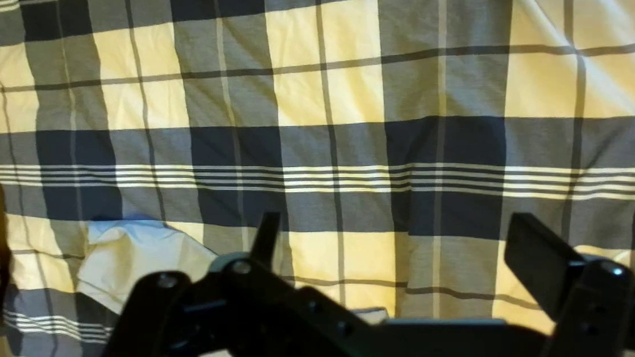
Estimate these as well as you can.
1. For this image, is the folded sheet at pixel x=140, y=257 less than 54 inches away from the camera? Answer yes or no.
Yes.
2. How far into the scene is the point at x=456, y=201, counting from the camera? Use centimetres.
54.6 centimetres.
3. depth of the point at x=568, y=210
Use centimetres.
50.3 centimetres.
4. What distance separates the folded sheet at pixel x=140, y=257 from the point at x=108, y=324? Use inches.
7.8 inches.
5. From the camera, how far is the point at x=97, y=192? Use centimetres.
72.9 centimetres.
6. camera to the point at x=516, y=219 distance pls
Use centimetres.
15.5 centimetres.
